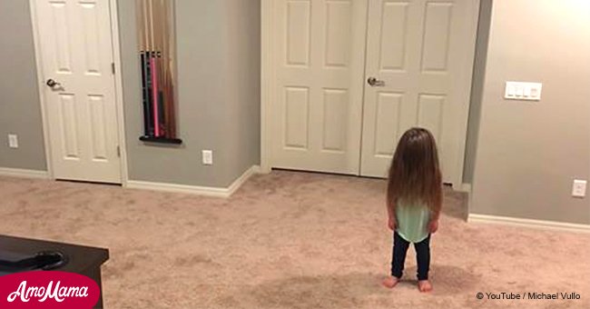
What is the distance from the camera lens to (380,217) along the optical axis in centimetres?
413

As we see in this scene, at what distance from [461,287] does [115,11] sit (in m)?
3.15

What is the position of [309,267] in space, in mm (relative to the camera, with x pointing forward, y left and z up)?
(3320, -87, -654)

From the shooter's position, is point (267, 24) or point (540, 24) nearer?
point (540, 24)

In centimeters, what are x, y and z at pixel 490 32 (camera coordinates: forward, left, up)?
(368, -126, 78)

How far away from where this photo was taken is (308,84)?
16.4ft

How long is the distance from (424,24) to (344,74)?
2.54 ft

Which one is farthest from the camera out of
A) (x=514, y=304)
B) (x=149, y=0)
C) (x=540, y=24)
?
(x=149, y=0)

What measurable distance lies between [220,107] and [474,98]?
2.02 m

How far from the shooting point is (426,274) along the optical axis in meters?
3.08

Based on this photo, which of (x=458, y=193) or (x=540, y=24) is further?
(x=458, y=193)

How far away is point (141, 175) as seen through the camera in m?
4.68

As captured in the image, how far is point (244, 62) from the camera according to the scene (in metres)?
4.69

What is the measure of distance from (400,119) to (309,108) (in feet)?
2.64

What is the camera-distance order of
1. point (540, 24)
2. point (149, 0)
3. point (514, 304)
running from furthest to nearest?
point (149, 0), point (540, 24), point (514, 304)

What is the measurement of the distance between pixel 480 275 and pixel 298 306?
1.09 m

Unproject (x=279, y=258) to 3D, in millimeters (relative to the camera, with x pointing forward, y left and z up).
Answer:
(3438, 95, -622)

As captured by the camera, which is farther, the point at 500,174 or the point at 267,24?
the point at 267,24

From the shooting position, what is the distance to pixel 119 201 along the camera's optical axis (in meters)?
4.41

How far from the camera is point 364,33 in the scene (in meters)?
4.75

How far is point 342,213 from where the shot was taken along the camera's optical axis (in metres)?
4.22

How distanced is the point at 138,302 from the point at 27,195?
6.91 ft

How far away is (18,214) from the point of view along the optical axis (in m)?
4.14
